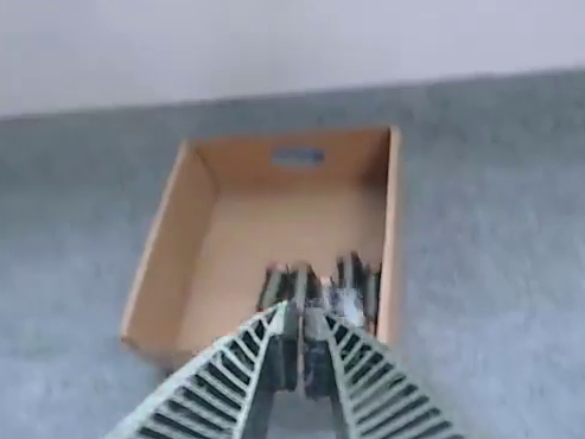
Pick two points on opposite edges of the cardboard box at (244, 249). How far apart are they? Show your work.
Real size ≈ 18.8 cm
Edges: (142, 256), (397, 239)
Size in pixels = sqrt((397 - 142)^2 + (256 - 239)^2) = 256 px
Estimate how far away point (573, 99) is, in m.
0.49
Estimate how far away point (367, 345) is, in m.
0.11
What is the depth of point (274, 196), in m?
0.49
